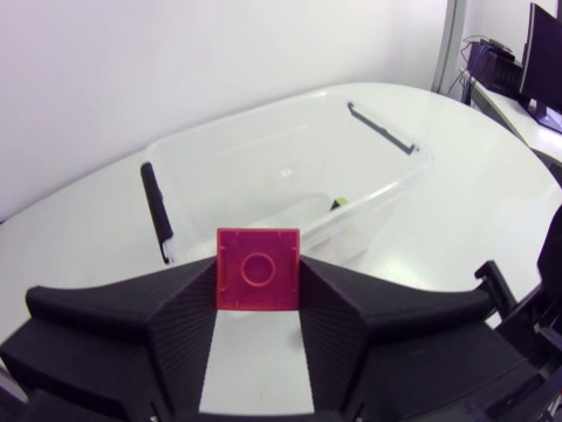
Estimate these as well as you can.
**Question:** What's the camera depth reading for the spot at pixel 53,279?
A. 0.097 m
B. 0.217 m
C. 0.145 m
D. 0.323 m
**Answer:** D. 0.323 m

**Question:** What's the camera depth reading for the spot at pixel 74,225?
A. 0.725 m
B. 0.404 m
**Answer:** B. 0.404 m

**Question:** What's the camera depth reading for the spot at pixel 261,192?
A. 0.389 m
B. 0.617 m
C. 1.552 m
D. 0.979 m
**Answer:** A. 0.389 m

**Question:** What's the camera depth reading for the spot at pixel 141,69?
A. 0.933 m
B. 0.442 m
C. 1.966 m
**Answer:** B. 0.442 m

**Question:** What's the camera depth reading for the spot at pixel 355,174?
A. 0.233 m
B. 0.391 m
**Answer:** B. 0.391 m

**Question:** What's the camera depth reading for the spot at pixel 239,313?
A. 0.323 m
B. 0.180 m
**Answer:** A. 0.323 m

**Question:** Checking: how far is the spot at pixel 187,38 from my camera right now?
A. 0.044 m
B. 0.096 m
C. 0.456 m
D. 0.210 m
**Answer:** C. 0.456 m

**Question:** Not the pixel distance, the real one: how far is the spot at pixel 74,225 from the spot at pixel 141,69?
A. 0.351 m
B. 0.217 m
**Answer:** A. 0.351 m

